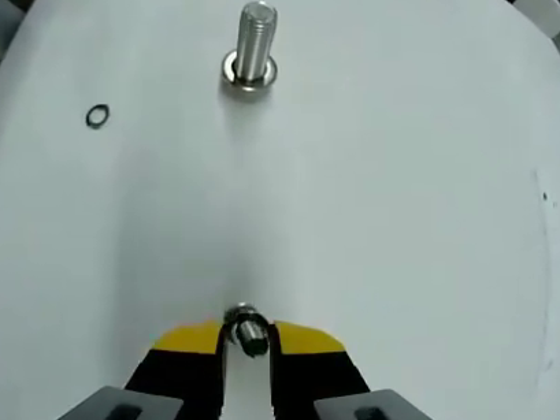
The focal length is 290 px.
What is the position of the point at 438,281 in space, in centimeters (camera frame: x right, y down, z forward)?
(11.7, 5.2, 18.6)

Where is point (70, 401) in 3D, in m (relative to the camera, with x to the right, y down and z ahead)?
(-0.124, 0.125, 0.116)

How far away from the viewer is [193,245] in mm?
155

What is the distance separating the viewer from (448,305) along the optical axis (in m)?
0.18

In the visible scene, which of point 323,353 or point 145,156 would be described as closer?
point 323,353

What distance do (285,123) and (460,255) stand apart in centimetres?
16.6

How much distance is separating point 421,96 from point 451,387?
243mm

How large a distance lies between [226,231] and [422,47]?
263 mm

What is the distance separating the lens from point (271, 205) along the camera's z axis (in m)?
0.17

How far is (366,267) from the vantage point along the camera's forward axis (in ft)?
0.57

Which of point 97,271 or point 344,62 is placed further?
point 344,62

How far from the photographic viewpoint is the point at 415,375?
0.17 meters

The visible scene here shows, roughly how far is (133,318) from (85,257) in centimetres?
4.5

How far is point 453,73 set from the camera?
0.24m

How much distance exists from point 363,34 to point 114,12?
0.724 feet

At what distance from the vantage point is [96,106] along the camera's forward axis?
0.16 meters

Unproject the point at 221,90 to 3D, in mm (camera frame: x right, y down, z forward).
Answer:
(-37, -79, 178)

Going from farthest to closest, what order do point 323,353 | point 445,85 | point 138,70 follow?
point 445,85
point 138,70
point 323,353

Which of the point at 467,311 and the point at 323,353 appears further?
the point at 467,311

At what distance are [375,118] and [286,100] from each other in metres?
0.07

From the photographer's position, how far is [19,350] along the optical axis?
0.11 m

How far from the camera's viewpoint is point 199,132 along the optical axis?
0.17m

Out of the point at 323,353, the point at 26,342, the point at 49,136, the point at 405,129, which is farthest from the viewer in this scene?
the point at 405,129
